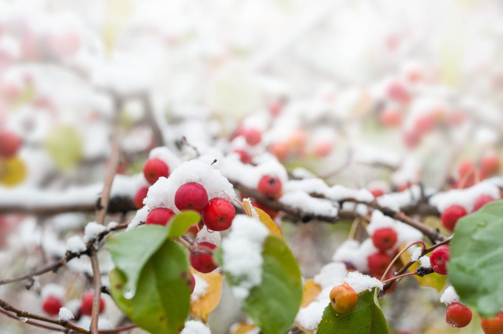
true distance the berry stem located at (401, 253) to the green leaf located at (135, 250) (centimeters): 10.1
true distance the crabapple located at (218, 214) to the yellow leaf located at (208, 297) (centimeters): 6.5
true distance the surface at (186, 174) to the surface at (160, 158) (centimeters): 5.7
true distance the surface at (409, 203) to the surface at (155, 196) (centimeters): 15.6
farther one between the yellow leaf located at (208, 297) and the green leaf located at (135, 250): yellow leaf
